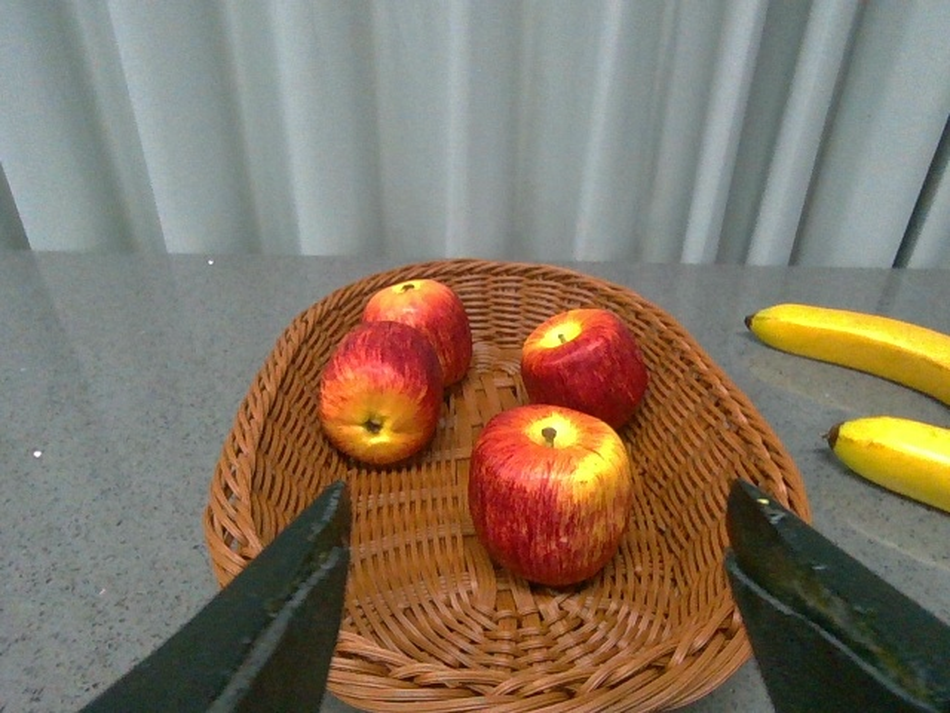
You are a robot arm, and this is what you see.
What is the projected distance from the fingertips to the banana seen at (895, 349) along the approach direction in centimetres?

29.4 cm

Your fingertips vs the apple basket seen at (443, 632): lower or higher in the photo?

higher

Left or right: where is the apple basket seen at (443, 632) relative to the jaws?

left

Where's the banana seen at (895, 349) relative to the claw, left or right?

right

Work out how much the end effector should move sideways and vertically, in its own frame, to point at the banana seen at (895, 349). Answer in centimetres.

right: 29.5 cm, then down: 13.2 cm

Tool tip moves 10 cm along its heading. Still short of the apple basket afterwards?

no

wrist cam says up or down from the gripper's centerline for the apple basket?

down

